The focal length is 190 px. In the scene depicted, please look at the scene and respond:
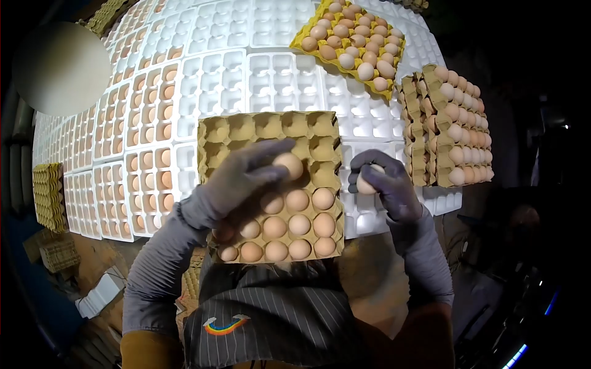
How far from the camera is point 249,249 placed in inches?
13.48

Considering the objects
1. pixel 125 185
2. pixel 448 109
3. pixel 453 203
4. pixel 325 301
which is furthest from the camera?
pixel 453 203

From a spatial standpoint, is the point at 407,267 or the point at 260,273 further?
the point at 260,273

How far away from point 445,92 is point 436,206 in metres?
0.370

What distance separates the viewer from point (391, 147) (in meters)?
0.451

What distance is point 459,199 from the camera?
476mm

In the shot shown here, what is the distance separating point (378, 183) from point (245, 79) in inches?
14.72

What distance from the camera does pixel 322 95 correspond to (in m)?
0.414

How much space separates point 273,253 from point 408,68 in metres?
0.664

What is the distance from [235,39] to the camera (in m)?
0.402

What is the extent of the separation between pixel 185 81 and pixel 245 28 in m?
0.227

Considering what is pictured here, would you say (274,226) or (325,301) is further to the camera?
(274,226)

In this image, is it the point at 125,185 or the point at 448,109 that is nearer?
the point at 448,109

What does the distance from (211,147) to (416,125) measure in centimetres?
47.6

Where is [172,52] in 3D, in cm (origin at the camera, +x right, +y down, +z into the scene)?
(-34.3, -38.6, 38.7)

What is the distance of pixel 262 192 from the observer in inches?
13.35

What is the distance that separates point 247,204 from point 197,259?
1.720 ft

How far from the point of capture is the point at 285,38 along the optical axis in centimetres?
41.6

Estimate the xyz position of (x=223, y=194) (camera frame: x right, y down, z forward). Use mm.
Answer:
(-84, 17, 238)

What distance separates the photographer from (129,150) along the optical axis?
15.00 inches

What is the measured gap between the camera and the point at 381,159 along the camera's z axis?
0.827 ft

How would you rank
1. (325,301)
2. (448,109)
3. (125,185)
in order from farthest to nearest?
1. (125,185)
2. (448,109)
3. (325,301)

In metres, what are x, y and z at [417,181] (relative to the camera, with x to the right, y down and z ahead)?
(0.327, 0.000, 0.395)
